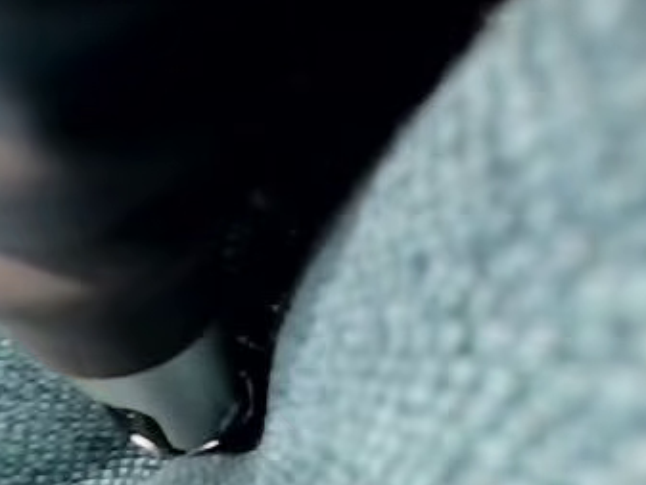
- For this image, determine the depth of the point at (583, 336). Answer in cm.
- about 6.2cm
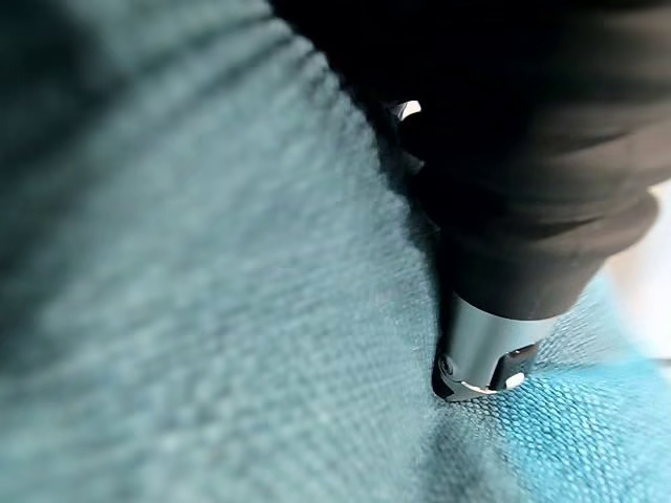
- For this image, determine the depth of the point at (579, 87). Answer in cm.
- about 6.6cm
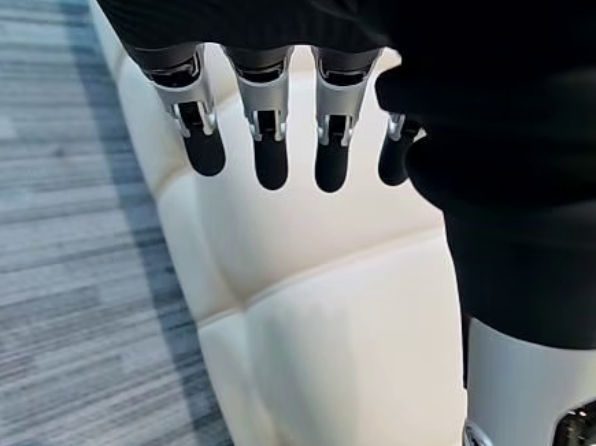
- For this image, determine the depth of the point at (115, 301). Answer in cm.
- about 59.7cm
